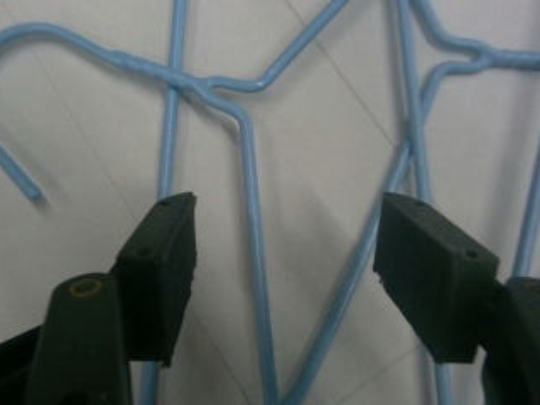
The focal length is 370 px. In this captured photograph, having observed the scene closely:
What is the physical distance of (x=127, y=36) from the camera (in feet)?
0.44

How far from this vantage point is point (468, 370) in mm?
126

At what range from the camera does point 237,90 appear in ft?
0.43

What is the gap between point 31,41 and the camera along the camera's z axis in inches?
5.17

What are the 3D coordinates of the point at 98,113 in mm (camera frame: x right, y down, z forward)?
(-62, -32, 129)

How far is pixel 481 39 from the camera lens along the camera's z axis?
0.14 m

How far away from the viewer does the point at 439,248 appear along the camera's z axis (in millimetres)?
72

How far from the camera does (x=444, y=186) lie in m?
0.14

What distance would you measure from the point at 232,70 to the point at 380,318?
0.338ft

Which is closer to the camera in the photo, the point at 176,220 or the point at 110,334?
the point at 110,334

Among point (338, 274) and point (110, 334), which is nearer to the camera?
point (110, 334)

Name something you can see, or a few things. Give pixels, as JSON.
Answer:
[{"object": "thin light-blue wire hangers", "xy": [257, 253]}]

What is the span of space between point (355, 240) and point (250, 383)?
0.06 m

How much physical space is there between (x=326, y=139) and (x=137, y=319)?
0.09m

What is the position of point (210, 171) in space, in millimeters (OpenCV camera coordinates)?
(-21, -11, 129)

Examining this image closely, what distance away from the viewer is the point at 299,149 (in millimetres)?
133

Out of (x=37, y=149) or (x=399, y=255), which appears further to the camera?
(x=37, y=149)

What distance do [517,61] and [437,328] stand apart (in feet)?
0.39
